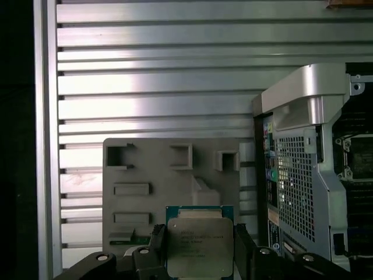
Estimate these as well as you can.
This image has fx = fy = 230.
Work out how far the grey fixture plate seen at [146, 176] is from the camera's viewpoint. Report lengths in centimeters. About 36.7 cm.
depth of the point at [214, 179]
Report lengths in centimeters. About 37.1 cm.
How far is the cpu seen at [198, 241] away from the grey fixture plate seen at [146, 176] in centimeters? About 23.1 cm.
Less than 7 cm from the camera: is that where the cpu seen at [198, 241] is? Nope.
